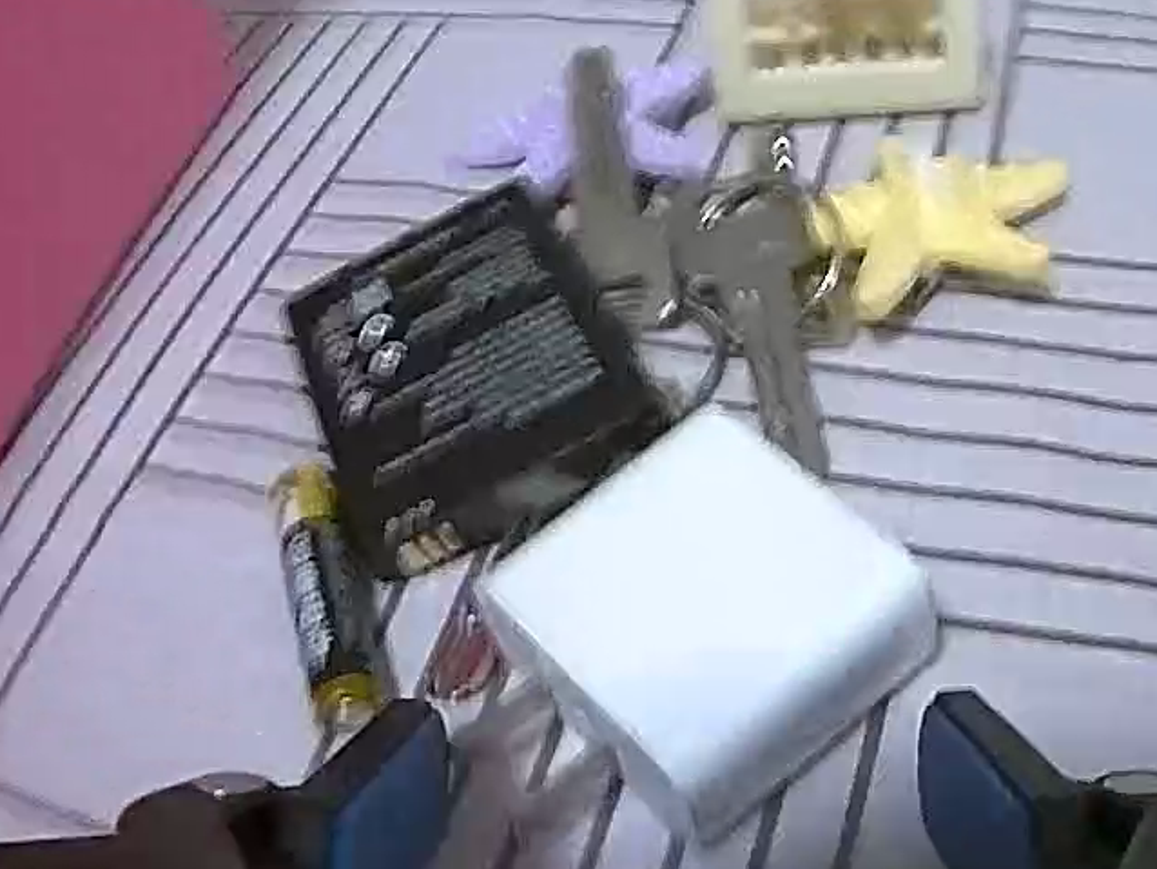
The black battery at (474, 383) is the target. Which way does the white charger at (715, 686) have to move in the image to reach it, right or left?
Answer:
left
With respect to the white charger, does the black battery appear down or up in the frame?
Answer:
up
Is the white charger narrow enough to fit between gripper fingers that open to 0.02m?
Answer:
Nope.
